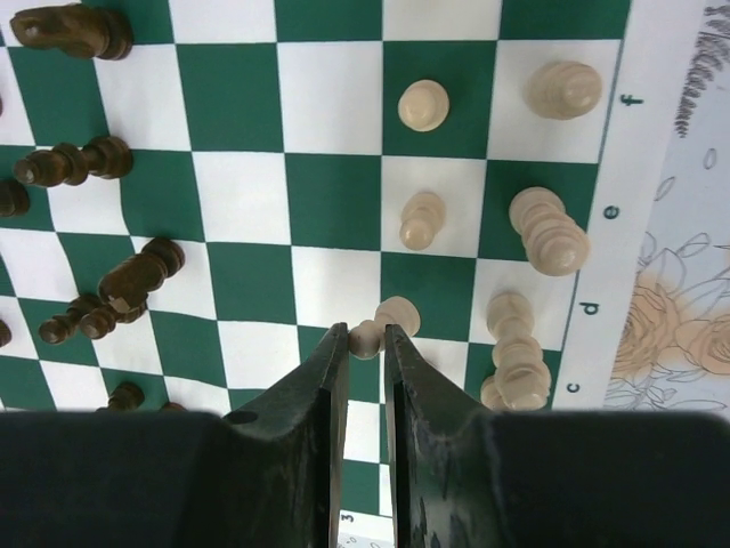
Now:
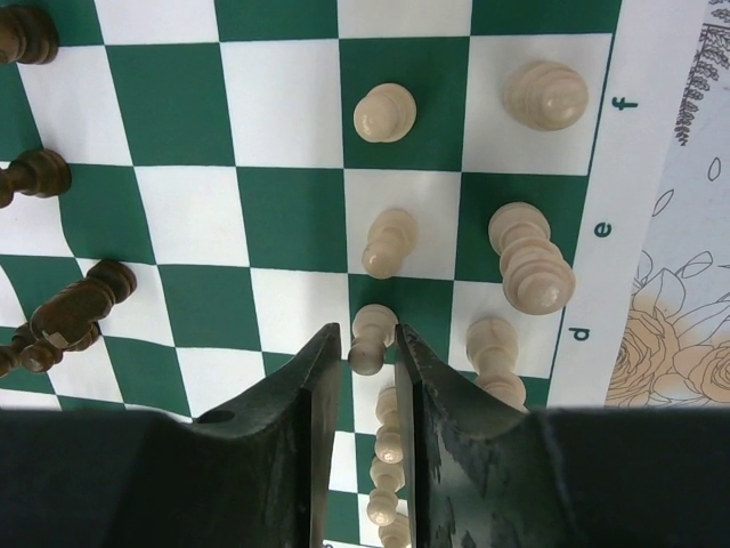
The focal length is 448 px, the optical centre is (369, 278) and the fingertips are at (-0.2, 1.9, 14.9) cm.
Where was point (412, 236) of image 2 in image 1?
[442, 216]
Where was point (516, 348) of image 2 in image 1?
[532, 319]
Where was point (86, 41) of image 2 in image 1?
[158, 40]
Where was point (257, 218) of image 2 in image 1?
[300, 200]
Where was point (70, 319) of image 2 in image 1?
[131, 286]
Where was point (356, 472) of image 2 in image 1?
[379, 442]
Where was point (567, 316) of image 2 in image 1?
[578, 292]
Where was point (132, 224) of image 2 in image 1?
[186, 204]
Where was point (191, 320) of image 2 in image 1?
[233, 295]
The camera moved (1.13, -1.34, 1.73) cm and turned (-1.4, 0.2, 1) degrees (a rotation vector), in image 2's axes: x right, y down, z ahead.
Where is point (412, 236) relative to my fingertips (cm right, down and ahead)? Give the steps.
Same point in image 1: (442, 216)
Lens distortion: small
Corrected for the turn = (442, 216) rotated by (1.4, -0.2, -1) degrees = (439, 204)
Shift in y = 204 − 236 = -32 px
Pixels from centre = 204 − 278 = -74 px
Depth = (focal length × move down − pixels from centre × move ahead) ÷ shift = (448 × (-1.34) − (-74) × 1.73) ÷ (-32) = (-600.32 − (-128.02)) ÷ (-32) = -472.3 ÷ (-32) = 14.8 cm
Right of the camera = (x − centre x) × depth ÷ focal length = (412 − 369) × 14.8 ÷ 448 = 1.4 cm
Down from the camera = (y − centre y) × depth ÷ focal length = (236 − 278) × 14.8 ÷ 448 = -1.4 cm
From the fingertips = (right, down, depth) − fingertips = (1.4, -1.4, 14.8) − (-0.2, 1.9, 14.9) = (1.6, -3.3, -0.1) cm
Would closing now pinch that exact spot? no
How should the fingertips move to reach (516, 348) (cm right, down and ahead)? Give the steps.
Same point in image 1: (532, 319)
Lens distortion: small
Corrected for the turn = (532, 319) rotated by (1.4, -0.2, -1) degrees = (531, 305)
Shift in y = 305 − 348 = -43 px
Pixels from centre = 305 − 278 = 27 px
Depth = (focal length × move down − pixels from centre × move ahead) ÷ shift = (448 × (-1.34) − 27 × 1.73) ÷ (-43) = (-600.32 − 46.71) ÷ (-43) = -647.03 ÷ (-43) = 15.0 cm
Right of the camera = (x − centre x) × depth ÷ focal length = (516 − 369) × 15.0 ÷ 448 = 4.9 cm
Down from the camera = (y − centre y) × depth ÷ focal length = (348 − 278) × 15.0 ÷ 448 = 2.3 cm
From the fingertips = (right, down, depth) − fingertips = (4.9, 2.3, 15.0) − (-0.2, 1.9, 14.9) = (5.1, 0.4, 0.1) cm
Would closing now pinch that exact spot? no
